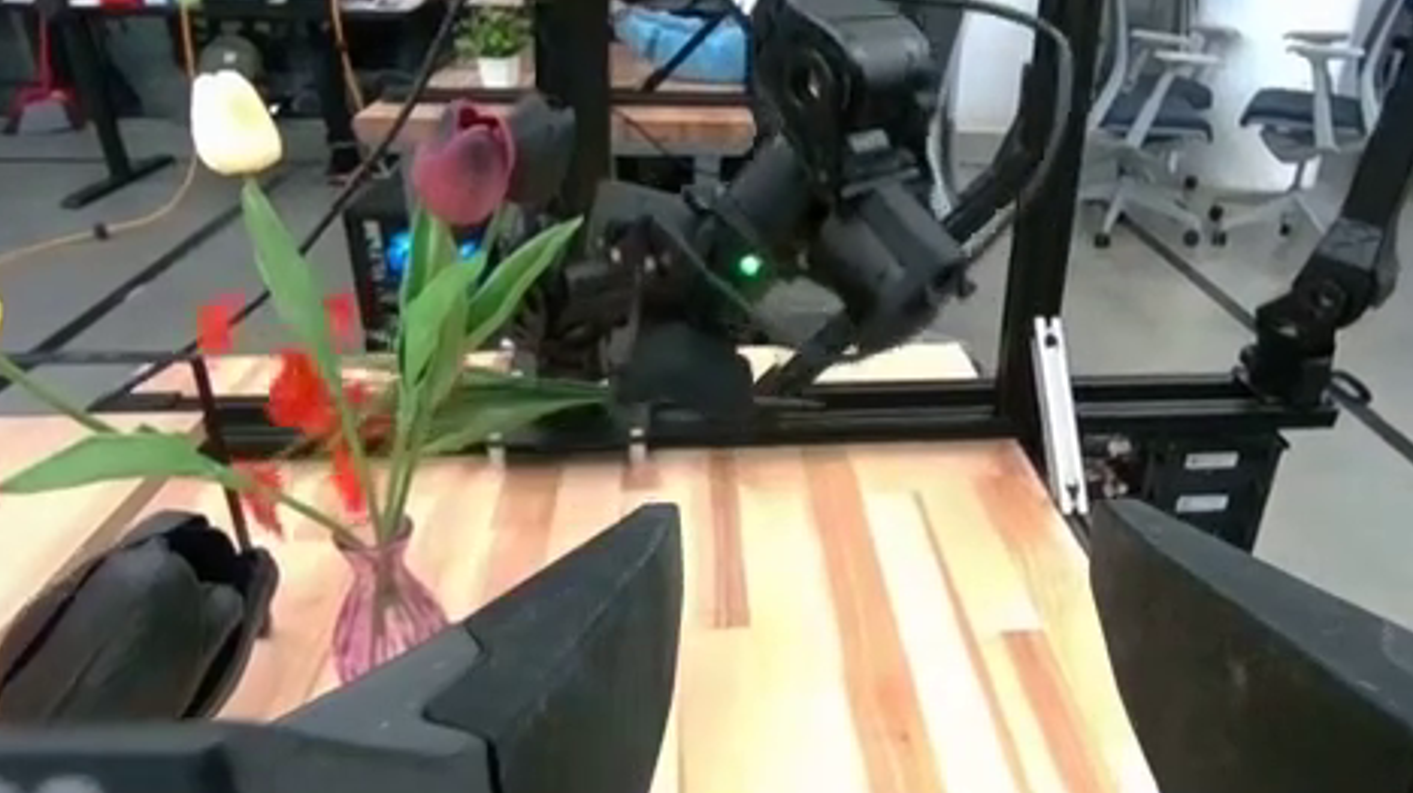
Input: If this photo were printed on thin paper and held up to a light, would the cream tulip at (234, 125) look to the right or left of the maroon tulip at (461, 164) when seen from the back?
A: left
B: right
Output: B
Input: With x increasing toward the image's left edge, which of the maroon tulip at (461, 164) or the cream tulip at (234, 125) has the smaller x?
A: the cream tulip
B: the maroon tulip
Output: B
